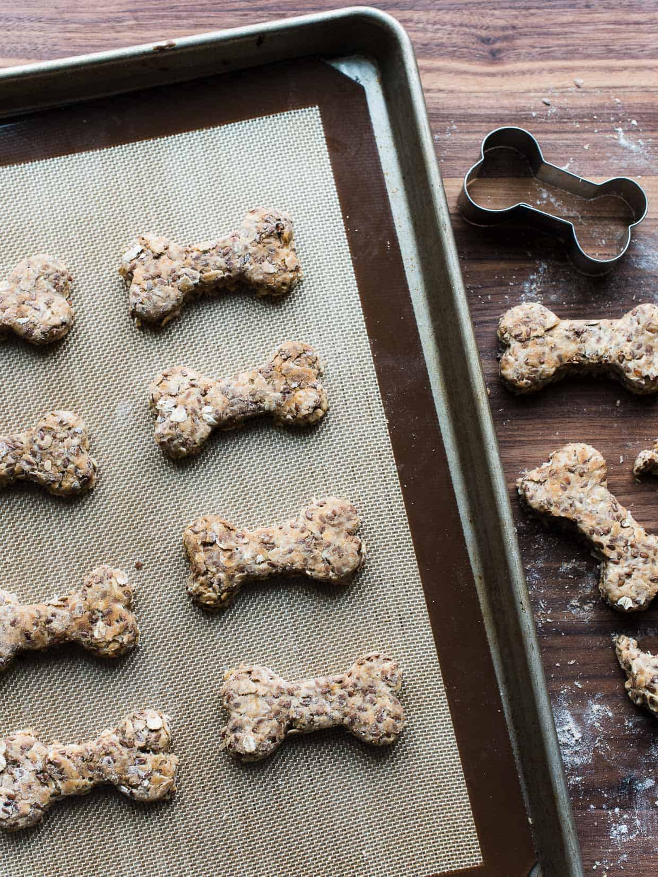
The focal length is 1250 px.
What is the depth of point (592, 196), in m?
0.648
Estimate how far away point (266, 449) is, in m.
0.607
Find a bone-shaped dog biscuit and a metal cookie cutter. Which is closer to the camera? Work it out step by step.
Bone-shaped dog biscuit: pixel (310, 705), depth ≈ 58.0 cm
Metal cookie cutter: pixel (559, 182), depth ≈ 64.6 cm
Comparison: 58.0 < 64.6
Closer: bone-shaped dog biscuit
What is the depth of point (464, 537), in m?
0.608
